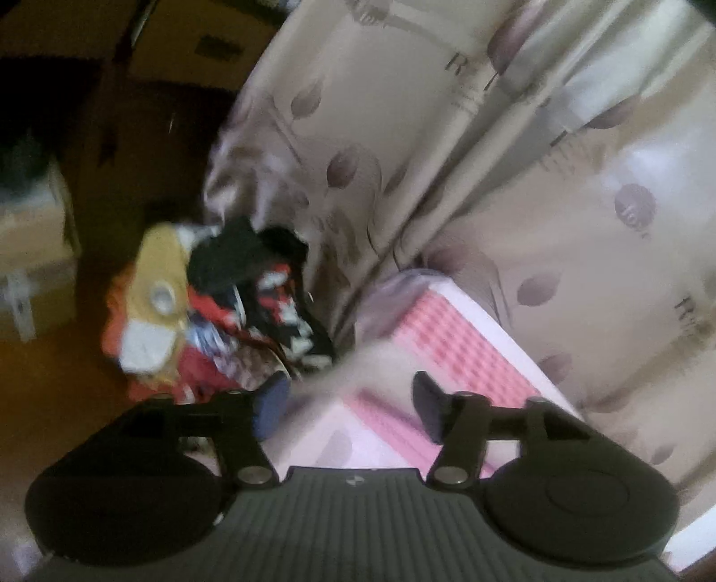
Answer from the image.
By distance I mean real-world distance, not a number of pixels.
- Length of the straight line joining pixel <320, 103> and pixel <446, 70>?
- About 0.249 metres
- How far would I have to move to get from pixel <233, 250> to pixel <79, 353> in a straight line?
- About 0.423 metres
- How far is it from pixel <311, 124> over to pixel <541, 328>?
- About 0.539 metres
